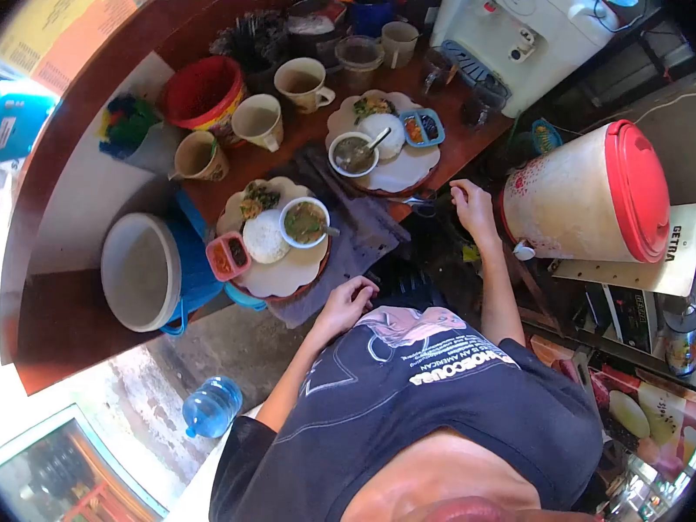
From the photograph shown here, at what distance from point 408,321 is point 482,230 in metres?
0.188

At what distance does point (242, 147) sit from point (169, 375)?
5.095 ft

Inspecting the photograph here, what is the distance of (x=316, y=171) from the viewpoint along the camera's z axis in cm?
52.9

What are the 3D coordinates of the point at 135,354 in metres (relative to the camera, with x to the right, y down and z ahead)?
(-1.278, 0.555, 1.164)

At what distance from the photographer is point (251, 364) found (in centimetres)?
139.0

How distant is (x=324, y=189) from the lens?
1.741ft

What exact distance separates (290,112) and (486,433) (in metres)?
0.654

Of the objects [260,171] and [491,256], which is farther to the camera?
[260,171]

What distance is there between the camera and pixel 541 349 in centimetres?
76.4

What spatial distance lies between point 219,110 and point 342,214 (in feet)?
1.038

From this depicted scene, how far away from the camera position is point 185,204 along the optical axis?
556 millimetres

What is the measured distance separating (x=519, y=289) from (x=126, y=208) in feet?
3.897

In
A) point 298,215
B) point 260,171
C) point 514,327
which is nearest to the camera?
point 514,327

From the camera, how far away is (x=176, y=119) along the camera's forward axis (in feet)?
1.189

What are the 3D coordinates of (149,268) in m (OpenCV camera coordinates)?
(-0.552, 0.017, 0.598)

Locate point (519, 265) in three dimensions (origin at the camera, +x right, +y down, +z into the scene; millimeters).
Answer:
(487, 10, 649)

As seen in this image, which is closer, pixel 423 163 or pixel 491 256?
pixel 491 256

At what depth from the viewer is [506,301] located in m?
0.370

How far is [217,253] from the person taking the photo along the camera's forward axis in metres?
0.501

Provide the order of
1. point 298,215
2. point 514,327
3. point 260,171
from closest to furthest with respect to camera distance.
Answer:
point 514,327 → point 298,215 → point 260,171

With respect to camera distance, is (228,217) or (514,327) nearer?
(514,327)

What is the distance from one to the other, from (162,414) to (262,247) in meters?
1.423

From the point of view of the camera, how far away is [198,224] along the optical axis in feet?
1.820
